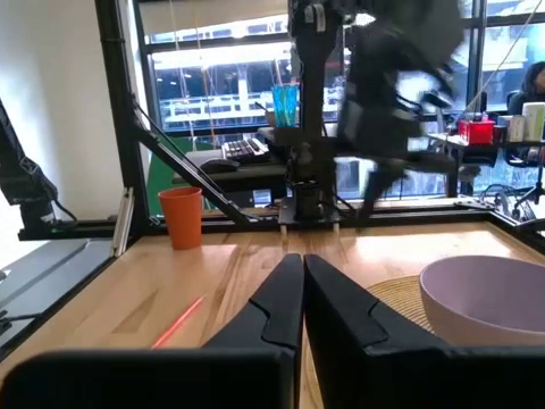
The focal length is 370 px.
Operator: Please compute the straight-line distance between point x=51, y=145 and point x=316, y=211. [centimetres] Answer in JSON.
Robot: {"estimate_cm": 290.9}
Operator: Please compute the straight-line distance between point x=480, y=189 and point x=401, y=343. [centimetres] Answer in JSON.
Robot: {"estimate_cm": 355.2}
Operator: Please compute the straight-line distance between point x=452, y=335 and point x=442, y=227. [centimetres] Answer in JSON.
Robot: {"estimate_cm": 45.4}
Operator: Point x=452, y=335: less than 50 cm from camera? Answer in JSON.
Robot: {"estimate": true}
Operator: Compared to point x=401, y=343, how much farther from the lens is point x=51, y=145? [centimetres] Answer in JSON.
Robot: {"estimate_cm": 287.2}
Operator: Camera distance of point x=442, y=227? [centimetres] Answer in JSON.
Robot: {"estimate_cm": 71.2}
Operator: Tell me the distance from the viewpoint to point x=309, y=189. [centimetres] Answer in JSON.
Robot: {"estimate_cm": 73.7}
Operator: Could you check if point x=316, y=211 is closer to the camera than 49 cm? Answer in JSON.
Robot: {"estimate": false}
